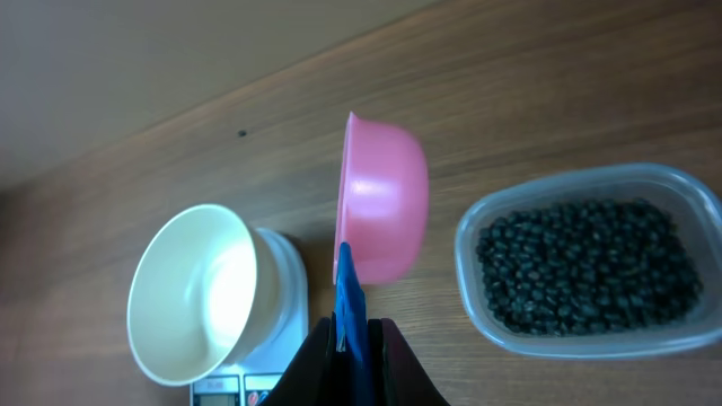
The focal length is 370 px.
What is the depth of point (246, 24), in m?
0.472
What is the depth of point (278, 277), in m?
0.358
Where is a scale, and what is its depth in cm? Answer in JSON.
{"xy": [239, 385], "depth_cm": 38.0}
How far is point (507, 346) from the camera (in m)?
0.242
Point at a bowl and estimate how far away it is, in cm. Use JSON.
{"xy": [656, 182], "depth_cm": 24.1}
